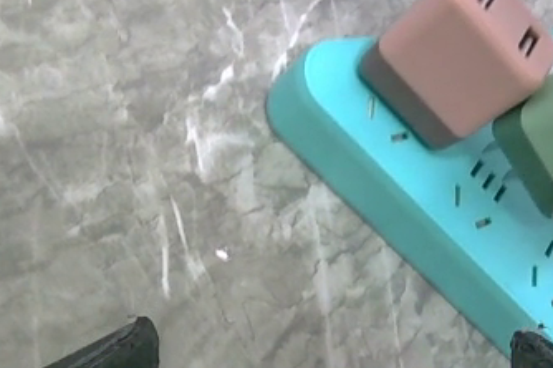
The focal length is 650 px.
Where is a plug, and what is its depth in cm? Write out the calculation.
Position in the image: (467, 52)
Edges: (398, 115), (523, 3)
Span in pixels = sqrt((523 - 398)**2 + (115 - 3)**2) = 168 px
Physical span ~ 5.0 cm
Depth = focal length * physical span / span in pixels = 650 * 5.0 / 168 = 19.3 cm
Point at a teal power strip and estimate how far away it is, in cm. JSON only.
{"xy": [515, 269], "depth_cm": 22.7}
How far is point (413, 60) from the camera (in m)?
0.193
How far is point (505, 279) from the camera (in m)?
0.224
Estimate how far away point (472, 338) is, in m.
0.250
